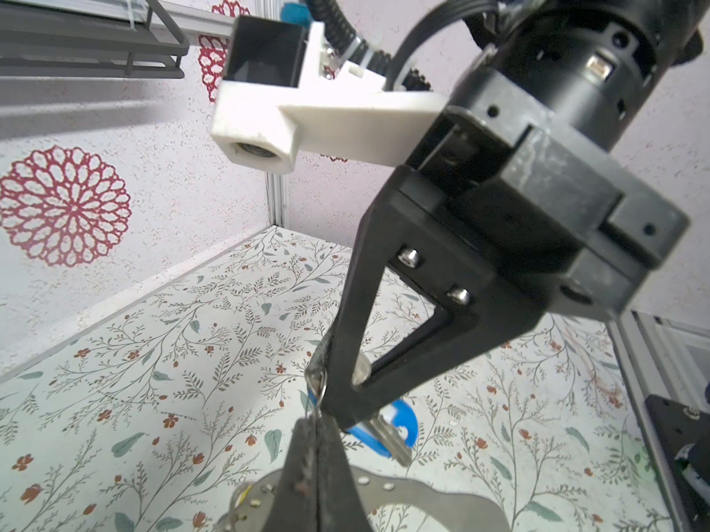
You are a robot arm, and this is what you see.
pixel <226, 27> depth estimate (cm) = 53.6
true distance pixel <458, 457> to pixel <282, 221> (cm) = 66.9
measured distance pixel <45, 73> to pixel <33, 224> (cm) = 20.2
distance camera to pixel <33, 224> (cm) = 36.0
foreground pick, pixel <45, 73> vs pixel <609, 392> = pixel <45, 73>
nearer item, pixel <282, 221> vs pixel <458, 457> = pixel <458, 457>
camera range to pixel <631, 20> (cm) = 10.5
range pixel <226, 27> to pixel <609, 392> (cm) = 82.3
